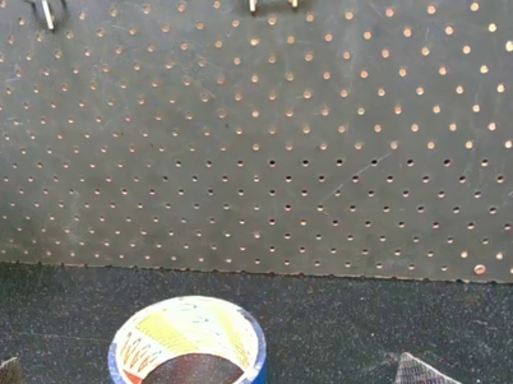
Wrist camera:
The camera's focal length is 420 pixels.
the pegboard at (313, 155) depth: 32.2 centimetres
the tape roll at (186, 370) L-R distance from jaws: 1.9 centimetres to the left
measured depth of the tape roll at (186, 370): 29.0 centimetres
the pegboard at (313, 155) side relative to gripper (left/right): Right
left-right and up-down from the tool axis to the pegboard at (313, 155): 7.5 centimetres to the right; 2.5 centimetres down
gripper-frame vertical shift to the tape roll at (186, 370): 14.7 centimetres down
